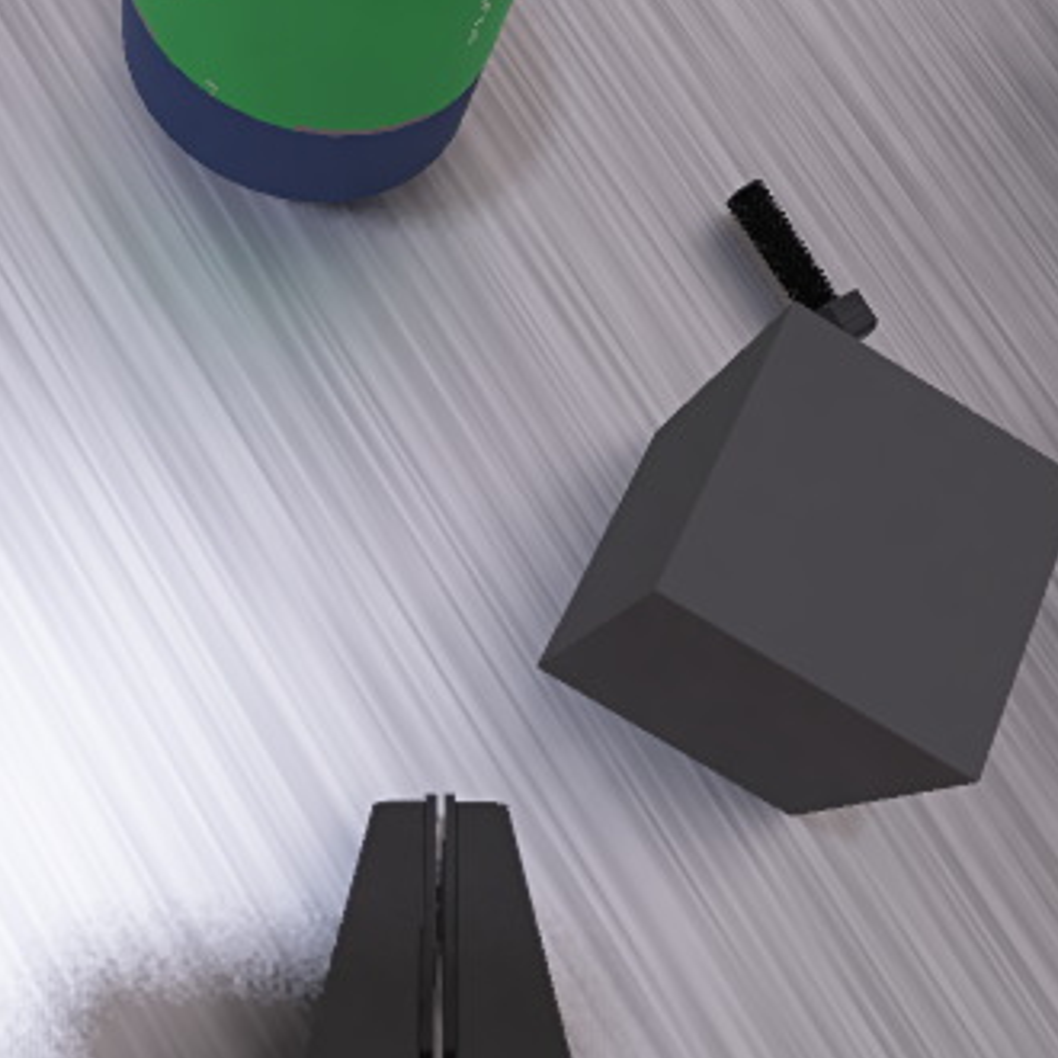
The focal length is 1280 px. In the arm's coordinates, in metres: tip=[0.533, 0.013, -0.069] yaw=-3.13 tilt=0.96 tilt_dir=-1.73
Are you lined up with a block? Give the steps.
Block: at (819, 575)
Spot straight below the gripper: (425, 839)
Gap right in the picture ≈ 0.031 m
Gap up in the picture ≈ 0.024 m
Picture right, in the arm's axes = (cos(yaw), sin(yaw)) = (cos(-3.13), sin(-3.13)) = (-1.000, -0.012)
Picture up, in the arm's axes = (-sin(yaw), cos(yaw)) = (0.012, -1.000)
Move = gap right * picture right + gap up * picture up = 0.031 * (-1.000, -0.012) + 0.024 * (0.012, -1.000) = (-0.031, -0.024) m
Goal = tip + move = (0.533, 0.013) + (-0.031, -0.024) = (0.502, -0.011) m
Distance to move = sqrt((-0.031)^2 + (-0.024)^2) = 0.039 m
Lined up (within 0.02 m)? 0.039 >= 0.02, so no
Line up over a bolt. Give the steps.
Bolt: at (796, 264)
Spot straight below the gripper: (425, 839)
Gap right in the picture ≈ 0.049 m
Gap up in the picture ≈ 0.077 m
Picture right, in the arm's axes = (cos(yaw), sin(yaw)) = (cos(-3.13), sin(-3.13)) = (-1.000, -0.012)
Picture up, in the arm's axes = (-sin(yaw), cos(yaw)) = (0.012, -1.000)
Move = gap right * picture right + gap up * picture up = 0.049 * (-1.000, -0.012) + 0.077 * (0.012, -1.000) = (-0.048, -0.078) m
Goal = tip + move = (0.533, 0.013) + (-0.048, -0.078) = (0.485, -0.065) m
Distance to move = sqrt((-0.048)^2 + (-0.078)^2) = 0.092 m
Already lined up (within 0.02 m)? 0.092 >= 0.02, so no
